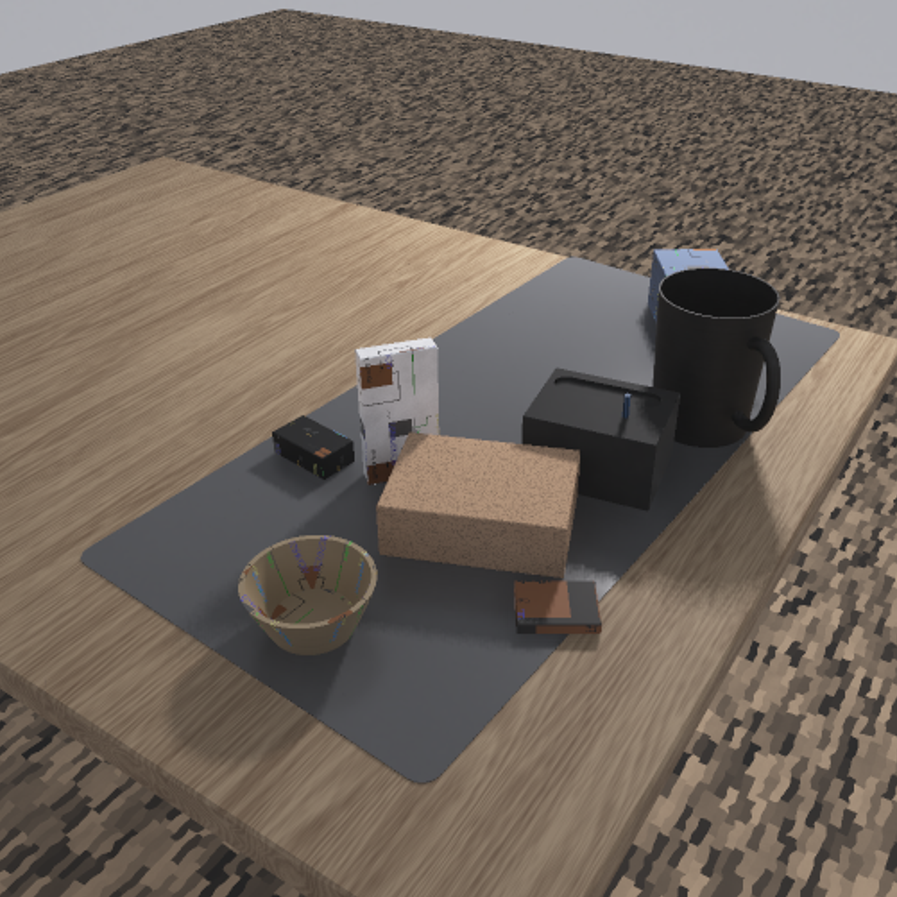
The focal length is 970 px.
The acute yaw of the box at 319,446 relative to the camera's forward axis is 48°.
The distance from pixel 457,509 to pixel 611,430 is 13.1 centimetres.
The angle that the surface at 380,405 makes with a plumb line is 0°.
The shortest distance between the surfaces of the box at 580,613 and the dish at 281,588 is 9.1 centimetres.
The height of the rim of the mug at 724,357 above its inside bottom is 11.3 centimetres.
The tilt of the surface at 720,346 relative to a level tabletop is 87°.
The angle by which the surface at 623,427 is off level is 1°.
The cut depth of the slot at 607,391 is 0.4 centimetres.
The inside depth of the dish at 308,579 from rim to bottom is 3.2 centimetres.
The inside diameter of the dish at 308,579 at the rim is 7.6 centimetres.
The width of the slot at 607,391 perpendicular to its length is 2.0 centimetres.
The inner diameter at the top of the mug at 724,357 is 8.8 centimetres.
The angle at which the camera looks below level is 35°.
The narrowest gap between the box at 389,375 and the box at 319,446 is 1.7 centimetres.
